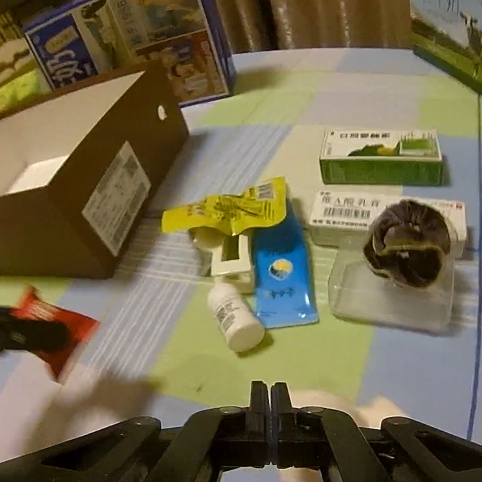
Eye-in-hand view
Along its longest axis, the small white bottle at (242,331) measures 0.054 metres.
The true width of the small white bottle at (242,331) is 0.024 metres.
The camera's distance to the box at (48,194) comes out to 0.276 metres.
